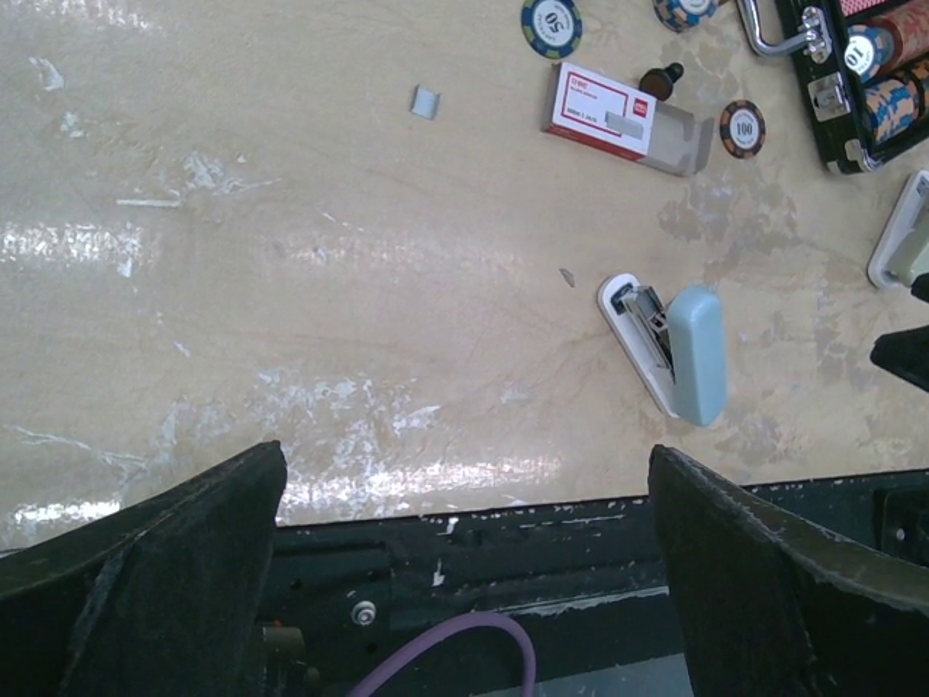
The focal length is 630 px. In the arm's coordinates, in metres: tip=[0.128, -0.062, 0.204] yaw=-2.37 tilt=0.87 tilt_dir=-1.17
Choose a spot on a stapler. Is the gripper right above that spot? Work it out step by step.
Stapler: at (672, 337)
Going straight down, the gripper lands at: (332, 382)
Offset right in the image ≈ 0.176 m
Offset up in the image ≈ 0.024 m
Image right, in the arm's axes = (cos(yaw), sin(yaw)) = (cos(-2.37), sin(-2.37)) = (-0.717, -0.697)
Image up, in the arm's axes = (-sin(yaw), cos(yaw)) = (0.697, -0.717)
Move = offset right * image right + offset up * image up = 0.176 * (-0.717, -0.697) + 0.024 * (0.697, -0.717) = (-0.109, -0.140) m
Target = tip + move = (0.128, -0.062) + (-0.109, -0.140) = (0.019, -0.202) m
Length of the move = sqrt((-0.109)^2 + (-0.140)^2) = 0.177 m
Lined up (within 0.02 m)? 0.177 >= 0.02, so no
